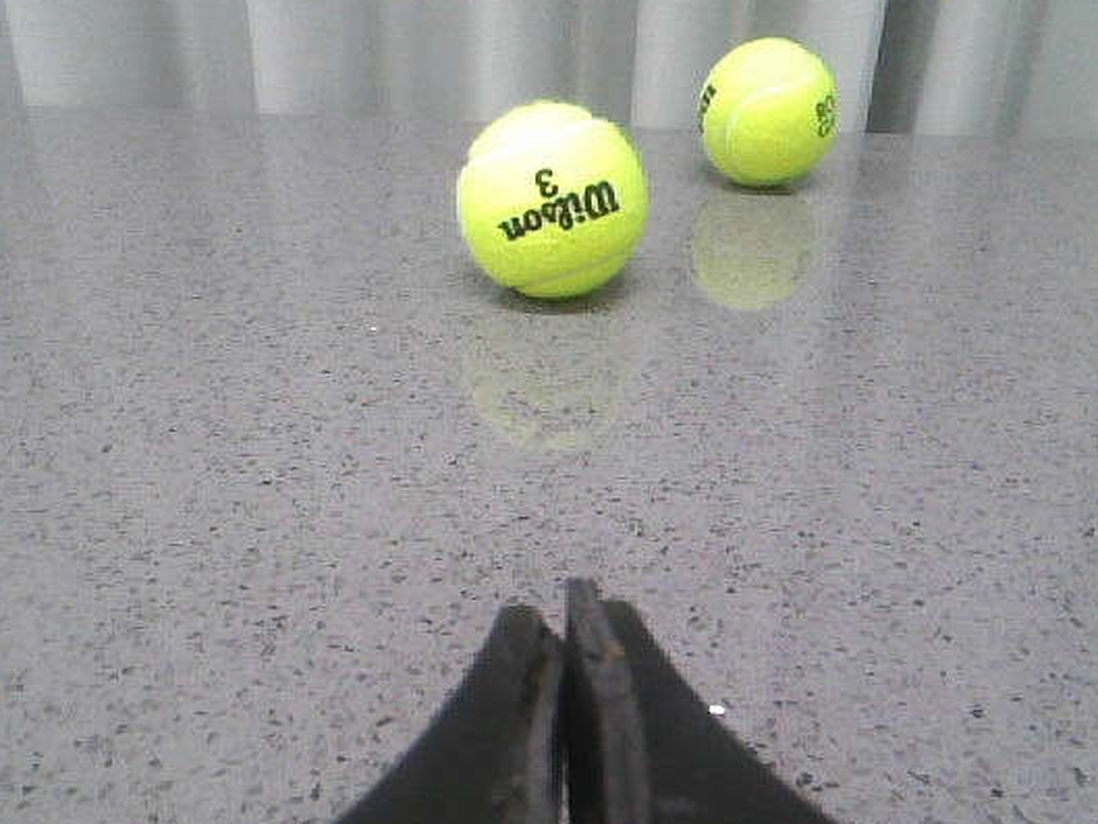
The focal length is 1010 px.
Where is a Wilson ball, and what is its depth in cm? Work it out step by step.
Position in the image: (553, 196)
Edge pixels: (553, 102), (553, 297)
Size in the image = 297 − 102 = 195 px
Physical size ≈ 6.7 cm
Depth = focal length × physical size ÷ size in the image = 1010 × 6.7 ÷ 195 = 34.7 cm
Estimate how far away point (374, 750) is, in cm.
18.6
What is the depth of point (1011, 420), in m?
0.30
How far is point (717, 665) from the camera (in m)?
0.21
